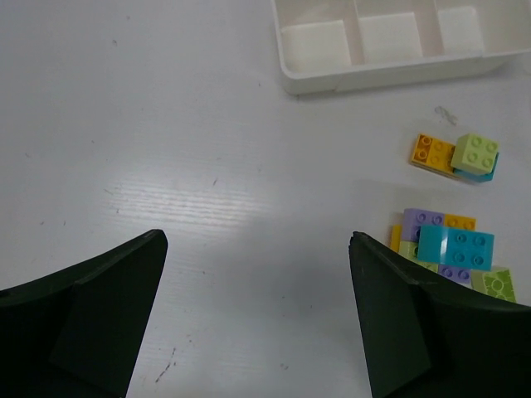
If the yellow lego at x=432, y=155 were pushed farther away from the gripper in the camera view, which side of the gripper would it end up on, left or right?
Right
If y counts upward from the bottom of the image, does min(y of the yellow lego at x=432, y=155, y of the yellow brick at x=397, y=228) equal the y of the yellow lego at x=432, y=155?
No
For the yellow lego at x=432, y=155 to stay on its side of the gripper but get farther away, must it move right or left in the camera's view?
Right
